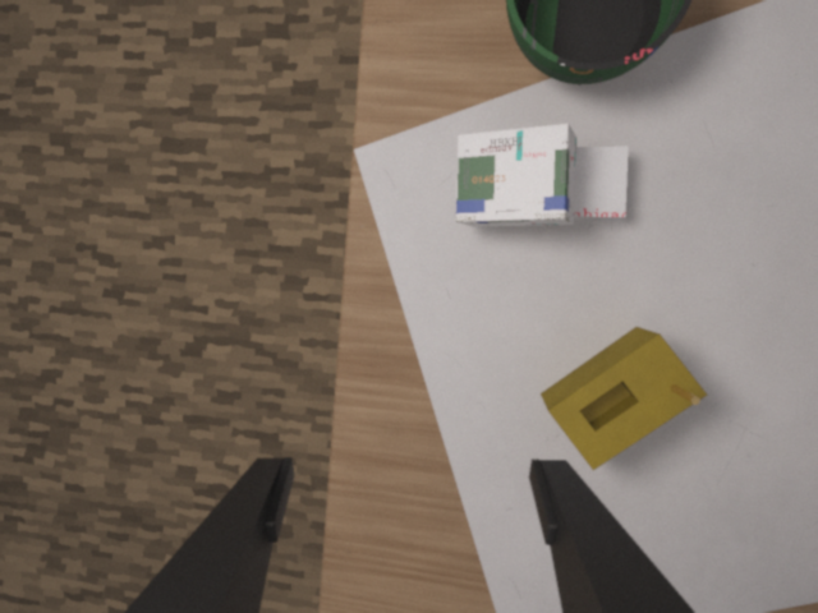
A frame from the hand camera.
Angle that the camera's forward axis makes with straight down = 9°
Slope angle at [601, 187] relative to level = 0°
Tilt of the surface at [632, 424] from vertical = 90°
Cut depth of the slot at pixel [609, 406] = 2 centimetres
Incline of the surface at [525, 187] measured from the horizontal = 17°
